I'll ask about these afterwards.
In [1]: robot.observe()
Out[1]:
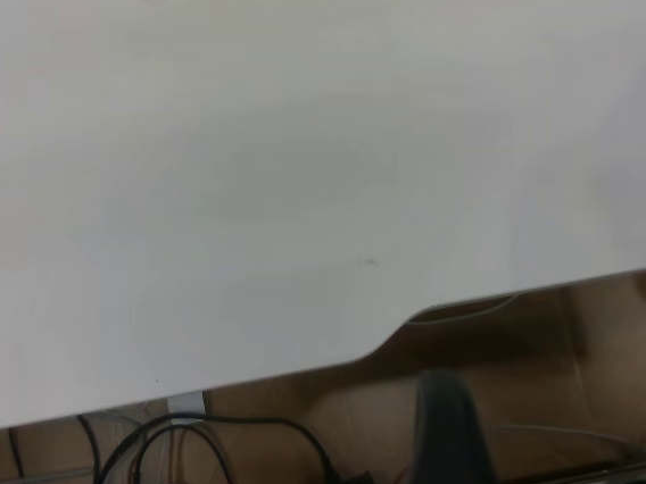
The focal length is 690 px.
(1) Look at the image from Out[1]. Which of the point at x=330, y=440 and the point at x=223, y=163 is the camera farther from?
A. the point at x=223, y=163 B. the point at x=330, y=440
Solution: B
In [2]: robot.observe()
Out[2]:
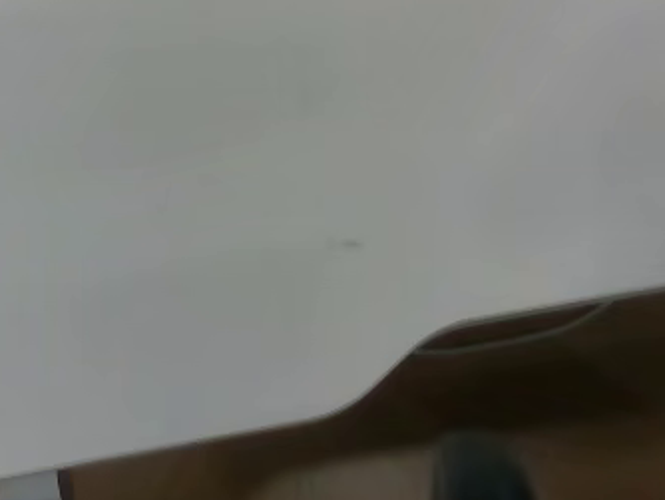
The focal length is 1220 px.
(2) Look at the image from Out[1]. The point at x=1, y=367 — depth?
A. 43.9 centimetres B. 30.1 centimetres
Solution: A
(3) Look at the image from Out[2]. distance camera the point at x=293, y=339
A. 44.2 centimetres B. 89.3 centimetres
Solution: A
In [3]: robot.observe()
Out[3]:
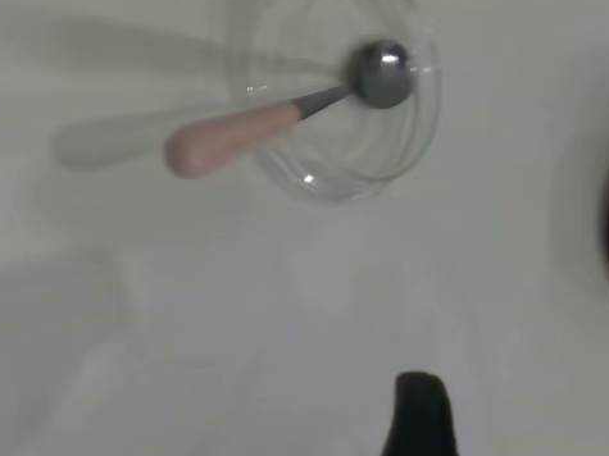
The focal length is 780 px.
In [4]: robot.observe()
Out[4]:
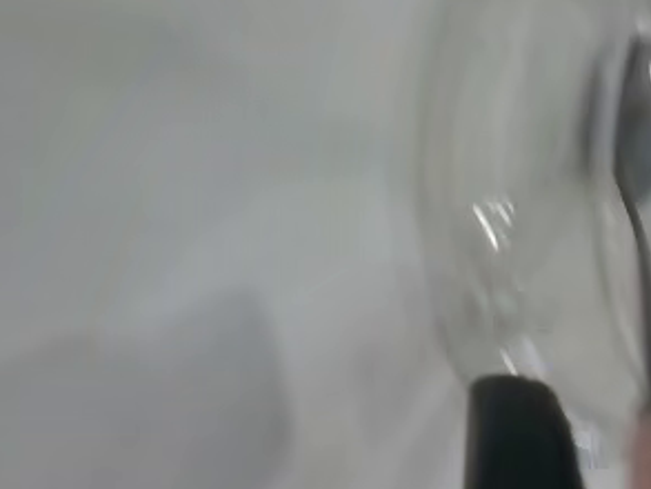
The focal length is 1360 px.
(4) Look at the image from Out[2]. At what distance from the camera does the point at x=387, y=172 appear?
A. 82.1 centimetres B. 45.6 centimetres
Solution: B
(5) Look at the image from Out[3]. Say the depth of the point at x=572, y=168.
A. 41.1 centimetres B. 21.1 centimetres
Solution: A
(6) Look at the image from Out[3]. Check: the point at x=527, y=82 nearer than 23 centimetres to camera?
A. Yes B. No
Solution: B
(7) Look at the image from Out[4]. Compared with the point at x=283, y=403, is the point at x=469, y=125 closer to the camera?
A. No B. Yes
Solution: A
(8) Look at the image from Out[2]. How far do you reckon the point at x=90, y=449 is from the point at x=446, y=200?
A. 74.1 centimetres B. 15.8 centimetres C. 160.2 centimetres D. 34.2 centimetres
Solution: B
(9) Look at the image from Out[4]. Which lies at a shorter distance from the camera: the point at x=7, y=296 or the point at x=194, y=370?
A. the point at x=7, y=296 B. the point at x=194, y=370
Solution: A
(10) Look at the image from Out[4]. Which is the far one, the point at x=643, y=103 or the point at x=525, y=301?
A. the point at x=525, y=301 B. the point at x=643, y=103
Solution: B
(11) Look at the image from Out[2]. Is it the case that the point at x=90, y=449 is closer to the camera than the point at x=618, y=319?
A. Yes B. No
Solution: A
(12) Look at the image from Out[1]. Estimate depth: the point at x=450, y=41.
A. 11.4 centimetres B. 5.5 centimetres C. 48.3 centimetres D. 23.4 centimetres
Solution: C
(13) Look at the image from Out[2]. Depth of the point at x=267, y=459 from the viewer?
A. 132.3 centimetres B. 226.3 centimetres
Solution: A
